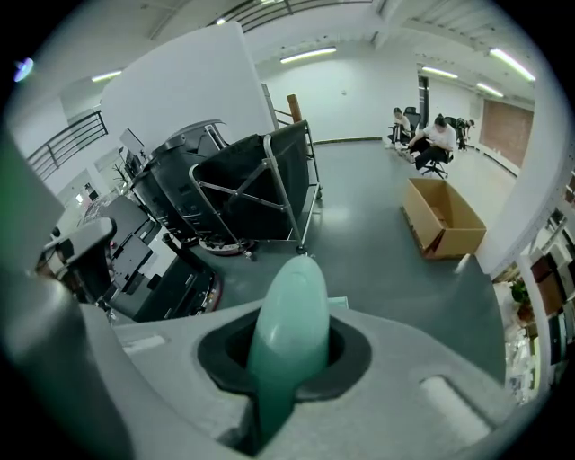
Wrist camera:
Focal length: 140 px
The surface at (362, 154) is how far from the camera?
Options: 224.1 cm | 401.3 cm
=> 224.1 cm
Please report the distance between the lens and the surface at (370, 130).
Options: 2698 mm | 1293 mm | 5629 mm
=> 2698 mm
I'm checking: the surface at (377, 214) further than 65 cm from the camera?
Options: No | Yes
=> Yes
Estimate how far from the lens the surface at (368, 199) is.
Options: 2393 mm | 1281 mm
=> 1281 mm
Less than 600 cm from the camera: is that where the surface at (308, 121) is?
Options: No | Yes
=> Yes
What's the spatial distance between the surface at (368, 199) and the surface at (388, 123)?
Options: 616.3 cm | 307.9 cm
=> 307.9 cm
